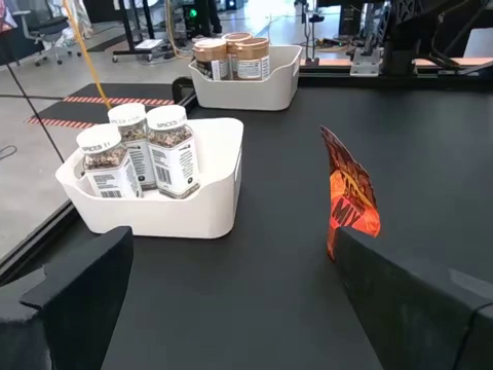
Which one, the red-orange sachet seen at 353,212 or the white lid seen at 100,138, is not the leftmost of the two?
Answer:
the red-orange sachet
To guard the red-orange sachet seen at 353,212 against a sideways collision with the white lid, on which side of the red-orange sachet seen at 353,212 should a bumper go, right or left?
Answer:
left
To slide the white-lidded jar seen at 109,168 away from the centre of the photo, which side of it should I push, right or left?
Answer:
right
Which direction, right or left, would you tug the white-lidded jar to get it nearer the middle of the image?
Answer:
right
